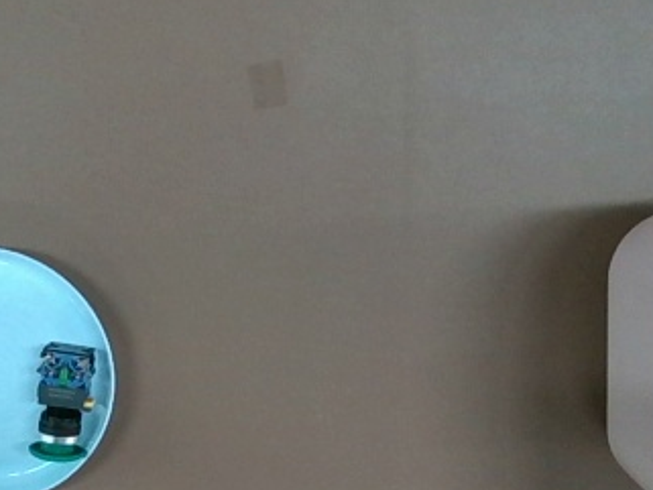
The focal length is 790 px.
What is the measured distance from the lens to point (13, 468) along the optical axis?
1.753ft

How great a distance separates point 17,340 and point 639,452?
1.362 feet

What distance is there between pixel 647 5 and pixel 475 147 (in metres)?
0.14

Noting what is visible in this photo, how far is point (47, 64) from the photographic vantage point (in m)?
0.52

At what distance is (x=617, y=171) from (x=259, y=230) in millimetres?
248

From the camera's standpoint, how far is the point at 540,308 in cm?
57.4

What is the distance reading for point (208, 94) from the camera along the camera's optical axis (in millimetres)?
534

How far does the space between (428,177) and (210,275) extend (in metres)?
0.16

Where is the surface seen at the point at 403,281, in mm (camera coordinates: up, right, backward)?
(-27, 52, -561)

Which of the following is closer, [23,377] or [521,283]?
[23,377]

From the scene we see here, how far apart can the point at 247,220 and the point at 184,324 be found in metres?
0.09

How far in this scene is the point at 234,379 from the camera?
0.55m

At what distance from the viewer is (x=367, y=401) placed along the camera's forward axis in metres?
0.57

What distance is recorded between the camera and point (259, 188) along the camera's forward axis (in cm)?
54.4

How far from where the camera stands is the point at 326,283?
1.820 feet

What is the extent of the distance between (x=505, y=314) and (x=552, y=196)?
0.284 ft

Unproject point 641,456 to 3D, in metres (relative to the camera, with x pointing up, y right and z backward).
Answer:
(-0.131, 0.191, -0.500)

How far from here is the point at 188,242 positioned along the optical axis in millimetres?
541

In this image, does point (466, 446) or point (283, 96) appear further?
point (466, 446)

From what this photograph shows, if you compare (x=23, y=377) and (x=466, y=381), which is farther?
(x=466, y=381)

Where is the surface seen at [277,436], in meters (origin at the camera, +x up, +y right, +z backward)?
(-0.138, -0.036, -0.560)
